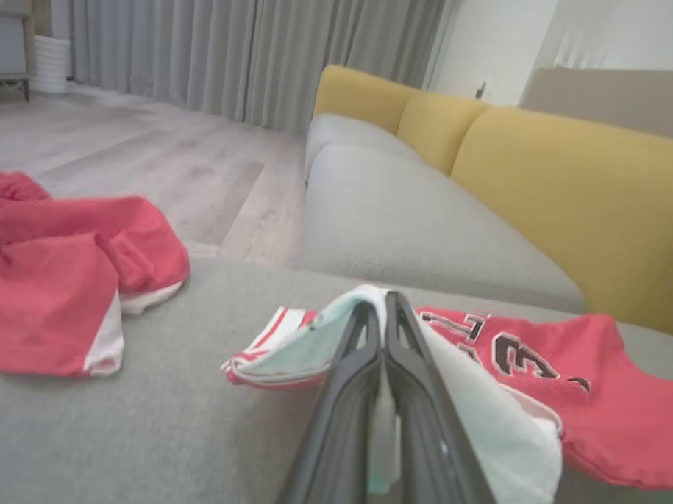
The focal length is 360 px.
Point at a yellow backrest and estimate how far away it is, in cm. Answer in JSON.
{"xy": [662, 217], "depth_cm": 67.4}
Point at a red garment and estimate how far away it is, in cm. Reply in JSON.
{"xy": [47, 256], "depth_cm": 26.1}
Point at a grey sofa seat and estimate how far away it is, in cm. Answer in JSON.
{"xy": [400, 230], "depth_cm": 70.4}
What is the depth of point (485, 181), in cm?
134.4
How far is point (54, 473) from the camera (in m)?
0.174
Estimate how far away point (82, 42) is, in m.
2.875
